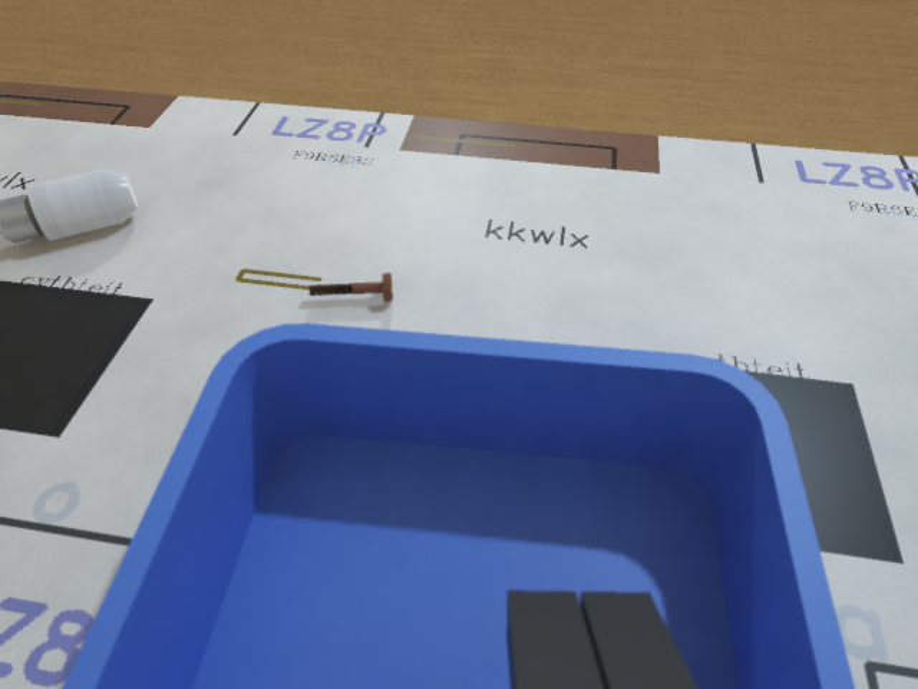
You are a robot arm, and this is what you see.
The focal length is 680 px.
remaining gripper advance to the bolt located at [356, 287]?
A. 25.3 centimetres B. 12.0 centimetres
B.
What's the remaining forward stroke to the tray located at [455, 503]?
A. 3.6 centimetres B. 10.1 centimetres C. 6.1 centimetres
C.
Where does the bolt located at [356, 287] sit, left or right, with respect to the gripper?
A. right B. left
B.
